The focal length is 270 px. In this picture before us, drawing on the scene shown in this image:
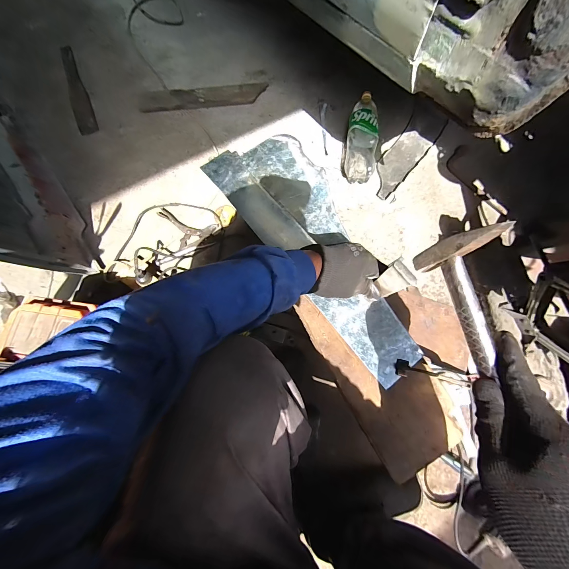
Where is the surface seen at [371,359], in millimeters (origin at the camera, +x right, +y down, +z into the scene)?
(154, 132, 477)

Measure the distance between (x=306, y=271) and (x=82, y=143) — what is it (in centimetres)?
100.9

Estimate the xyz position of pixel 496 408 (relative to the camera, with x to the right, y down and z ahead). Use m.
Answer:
(0.185, 0.108, 0.236)

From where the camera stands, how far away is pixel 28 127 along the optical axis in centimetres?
90.2

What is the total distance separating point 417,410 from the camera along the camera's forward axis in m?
0.464

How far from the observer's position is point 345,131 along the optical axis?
94.7 centimetres

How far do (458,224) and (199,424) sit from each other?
965 mm

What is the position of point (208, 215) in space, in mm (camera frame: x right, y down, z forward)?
(-241, -217, 856)

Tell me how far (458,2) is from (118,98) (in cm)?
105.5

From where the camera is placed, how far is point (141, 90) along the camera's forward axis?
0.962m

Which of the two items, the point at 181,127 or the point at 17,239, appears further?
the point at 181,127

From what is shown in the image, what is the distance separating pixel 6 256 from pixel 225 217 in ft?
1.694

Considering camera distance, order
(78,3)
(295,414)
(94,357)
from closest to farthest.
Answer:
(94,357)
(295,414)
(78,3)

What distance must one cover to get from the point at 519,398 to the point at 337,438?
1.871ft

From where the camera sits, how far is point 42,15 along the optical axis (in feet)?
3.659

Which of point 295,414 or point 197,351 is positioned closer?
point 197,351

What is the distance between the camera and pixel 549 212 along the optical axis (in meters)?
0.983

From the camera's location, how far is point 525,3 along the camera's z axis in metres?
0.300

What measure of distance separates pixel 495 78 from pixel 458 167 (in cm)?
67.4

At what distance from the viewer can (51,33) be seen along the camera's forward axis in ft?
3.526

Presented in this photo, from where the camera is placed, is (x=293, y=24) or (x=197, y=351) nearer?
(x=197, y=351)

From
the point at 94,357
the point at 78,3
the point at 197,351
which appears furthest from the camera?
the point at 78,3

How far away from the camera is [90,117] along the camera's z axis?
95.5 centimetres
